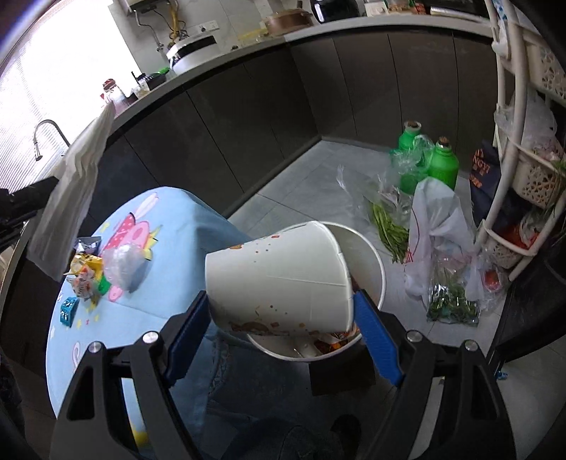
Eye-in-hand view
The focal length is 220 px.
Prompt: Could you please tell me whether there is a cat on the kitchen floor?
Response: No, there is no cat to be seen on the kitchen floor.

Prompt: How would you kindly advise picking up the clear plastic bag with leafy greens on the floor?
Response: Please gather the top of the bag and lift it gently, so that the thin plastic doesn't tear and the greens aren't crushed.

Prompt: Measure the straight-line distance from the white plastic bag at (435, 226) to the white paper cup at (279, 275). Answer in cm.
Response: 68.7

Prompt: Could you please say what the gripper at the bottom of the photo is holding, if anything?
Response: It is holding a white, rounded container that looks like a cup or tub, tipped on its side between its two black jaws.

